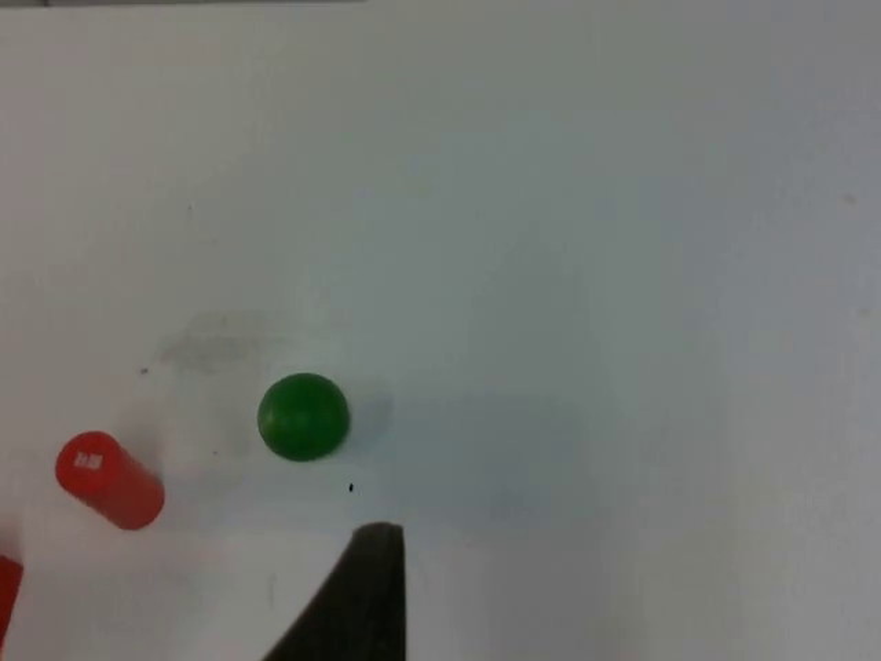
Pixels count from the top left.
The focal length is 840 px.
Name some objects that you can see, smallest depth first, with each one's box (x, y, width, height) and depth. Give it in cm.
1. red cylinder: [55, 431, 109, 99]; 35.8 cm
2. green ball: [257, 373, 93, 88]; 39.3 cm

